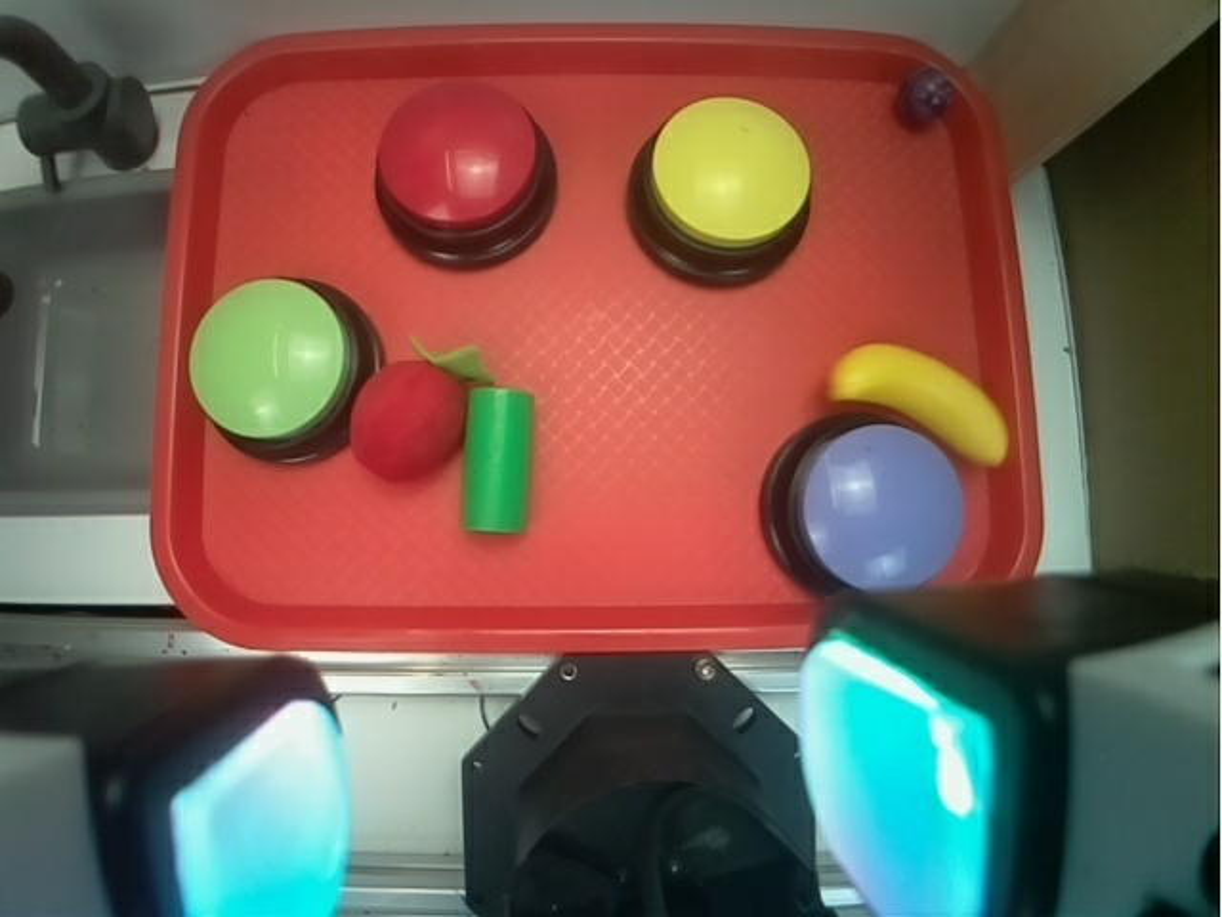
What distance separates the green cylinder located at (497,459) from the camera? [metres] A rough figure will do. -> Approx. 0.27 metres
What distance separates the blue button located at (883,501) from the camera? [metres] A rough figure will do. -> Approx. 0.26 metres
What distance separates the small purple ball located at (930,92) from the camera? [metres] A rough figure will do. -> Approx. 0.30 metres
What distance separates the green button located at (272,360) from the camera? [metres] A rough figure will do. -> Approx. 0.26 metres
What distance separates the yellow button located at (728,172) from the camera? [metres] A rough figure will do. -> Approx. 0.27 metres
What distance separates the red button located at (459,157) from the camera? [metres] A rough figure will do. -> Approx. 0.27 metres
